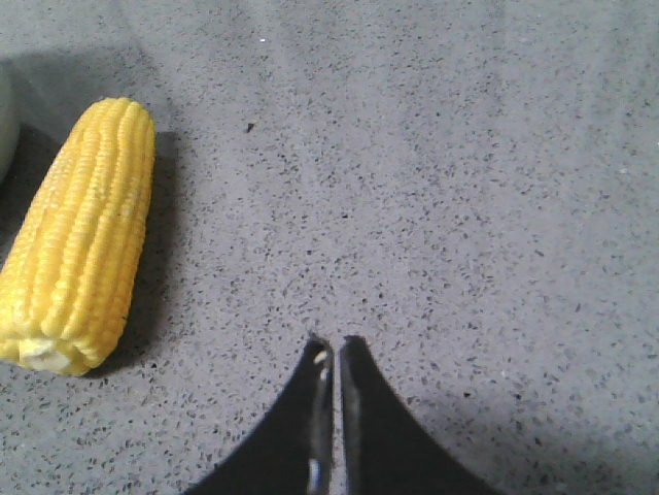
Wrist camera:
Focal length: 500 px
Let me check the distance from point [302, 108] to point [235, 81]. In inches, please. approx. 2.5in
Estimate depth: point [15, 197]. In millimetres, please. approx. 307mm
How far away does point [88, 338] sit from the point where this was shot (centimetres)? approx. 19.9cm
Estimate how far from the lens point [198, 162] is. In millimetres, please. approx. 299mm
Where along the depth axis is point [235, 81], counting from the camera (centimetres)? approx. 34.5cm
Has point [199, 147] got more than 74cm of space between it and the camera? no
